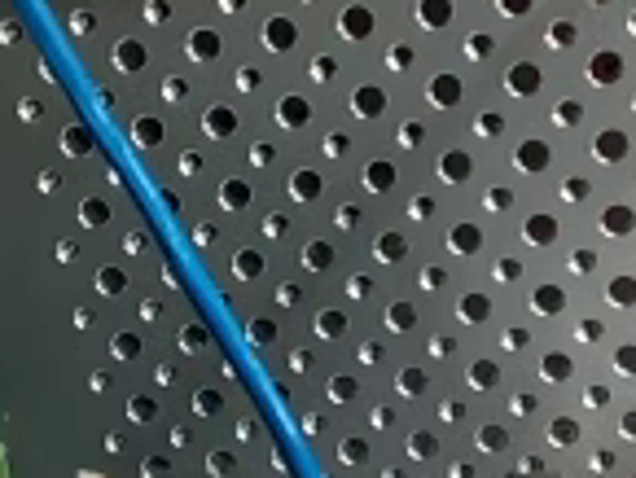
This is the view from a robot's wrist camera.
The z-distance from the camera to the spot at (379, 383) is 36.9 centimetres.
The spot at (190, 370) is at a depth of 37.5 centimetres.
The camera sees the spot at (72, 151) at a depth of 36.3 centimetres.
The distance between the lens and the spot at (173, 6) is 34.4 centimetres.
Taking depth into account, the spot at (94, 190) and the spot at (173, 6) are 5.5 centimetres apart.
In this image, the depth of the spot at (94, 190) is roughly 36.2 centimetres.
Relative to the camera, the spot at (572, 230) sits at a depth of 34.8 centimetres.
